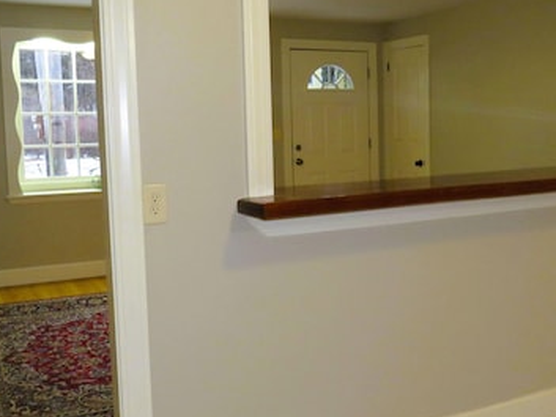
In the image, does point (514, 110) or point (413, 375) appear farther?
point (514, 110)

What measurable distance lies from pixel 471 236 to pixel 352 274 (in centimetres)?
55

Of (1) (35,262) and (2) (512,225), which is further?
(1) (35,262)

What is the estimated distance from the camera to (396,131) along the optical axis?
6.96m

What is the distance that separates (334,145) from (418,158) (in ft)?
2.73

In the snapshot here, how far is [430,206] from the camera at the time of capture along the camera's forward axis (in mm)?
2574

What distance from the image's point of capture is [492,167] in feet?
18.7

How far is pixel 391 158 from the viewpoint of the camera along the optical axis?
705cm

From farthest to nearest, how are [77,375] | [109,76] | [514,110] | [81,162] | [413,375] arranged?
[81,162] > [514,110] > [77,375] > [413,375] > [109,76]

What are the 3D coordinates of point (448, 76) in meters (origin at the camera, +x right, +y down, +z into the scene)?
(1.50, -1.17, 6.16)

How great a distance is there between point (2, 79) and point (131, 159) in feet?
14.1

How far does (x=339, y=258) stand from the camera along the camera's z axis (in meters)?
2.48

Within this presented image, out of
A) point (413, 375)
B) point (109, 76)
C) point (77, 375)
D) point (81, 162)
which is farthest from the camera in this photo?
point (81, 162)

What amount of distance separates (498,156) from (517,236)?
294 cm

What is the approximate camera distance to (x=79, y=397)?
11.7ft

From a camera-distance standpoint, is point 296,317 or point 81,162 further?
point 81,162

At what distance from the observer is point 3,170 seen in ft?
19.7

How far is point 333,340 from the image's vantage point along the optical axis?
2.51 m

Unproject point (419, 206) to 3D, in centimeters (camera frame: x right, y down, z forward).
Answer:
(51, -1, 255)

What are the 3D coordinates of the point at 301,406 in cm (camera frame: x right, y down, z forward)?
(8, 69, 248)

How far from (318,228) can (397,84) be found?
4.76 m

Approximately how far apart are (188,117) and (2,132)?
425 cm

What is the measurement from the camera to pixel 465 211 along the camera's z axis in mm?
2665
